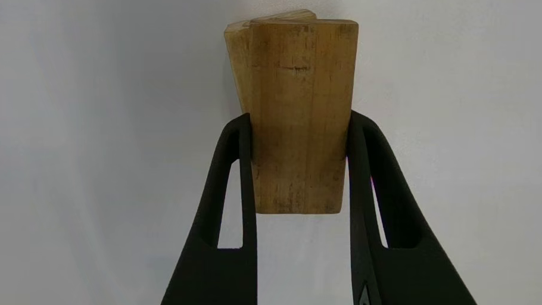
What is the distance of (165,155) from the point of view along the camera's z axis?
0.201 m

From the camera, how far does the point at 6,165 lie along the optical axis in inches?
7.50

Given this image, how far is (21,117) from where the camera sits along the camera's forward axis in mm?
183

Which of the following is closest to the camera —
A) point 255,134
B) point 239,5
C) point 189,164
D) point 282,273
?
point 255,134

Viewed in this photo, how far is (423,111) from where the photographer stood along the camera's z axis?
0.213 metres

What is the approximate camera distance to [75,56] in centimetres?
17.7

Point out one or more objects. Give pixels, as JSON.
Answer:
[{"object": "rectangular block", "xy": [298, 111]}]

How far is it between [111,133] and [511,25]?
0.215 metres

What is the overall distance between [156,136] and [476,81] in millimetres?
174

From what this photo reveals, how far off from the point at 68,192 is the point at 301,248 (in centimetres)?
13.5

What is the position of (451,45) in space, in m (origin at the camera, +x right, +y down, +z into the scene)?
(0.094, -0.056, 0.202)

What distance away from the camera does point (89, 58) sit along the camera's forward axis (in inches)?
7.01

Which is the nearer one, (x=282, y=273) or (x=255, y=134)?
(x=255, y=134)

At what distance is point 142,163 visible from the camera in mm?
201

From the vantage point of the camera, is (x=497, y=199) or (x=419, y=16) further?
(x=497, y=199)

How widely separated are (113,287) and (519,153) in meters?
0.254

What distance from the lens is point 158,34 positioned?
179mm

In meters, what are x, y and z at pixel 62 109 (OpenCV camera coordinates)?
(-0.103, -0.021, 0.185)
